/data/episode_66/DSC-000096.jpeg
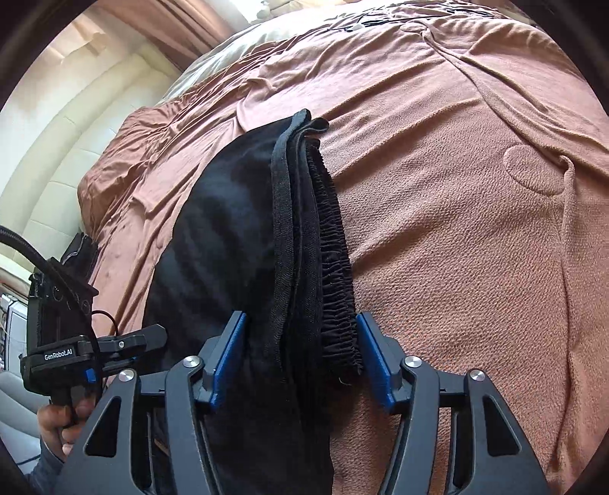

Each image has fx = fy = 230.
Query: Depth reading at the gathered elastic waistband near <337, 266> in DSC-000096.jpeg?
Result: Roughly 12.1 centimetres from the viewpoint.
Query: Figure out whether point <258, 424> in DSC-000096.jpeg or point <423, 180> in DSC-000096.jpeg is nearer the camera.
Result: Point <258, 424> in DSC-000096.jpeg is closer.
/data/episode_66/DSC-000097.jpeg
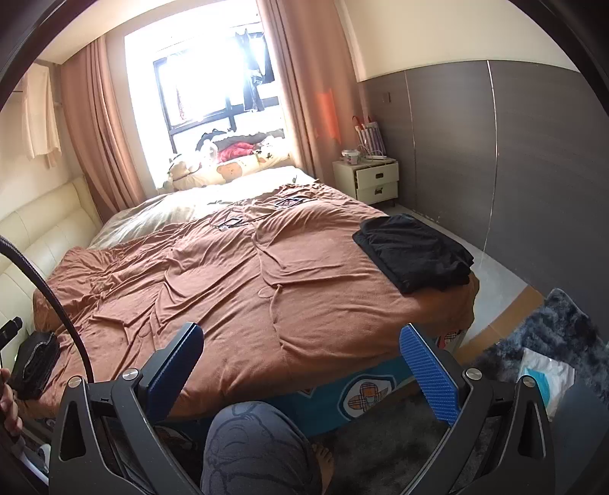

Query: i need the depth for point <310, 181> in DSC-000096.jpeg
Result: 13.2 centimetres, roughly.
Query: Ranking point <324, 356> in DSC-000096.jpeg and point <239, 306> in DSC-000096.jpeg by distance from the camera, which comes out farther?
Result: It would be point <239, 306> in DSC-000096.jpeg.
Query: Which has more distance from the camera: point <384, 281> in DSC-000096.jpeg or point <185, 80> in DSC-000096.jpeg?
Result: Point <185, 80> in DSC-000096.jpeg is the farther one.
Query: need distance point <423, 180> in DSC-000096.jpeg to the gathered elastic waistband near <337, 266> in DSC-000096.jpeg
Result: Looks like 8.7 centimetres.
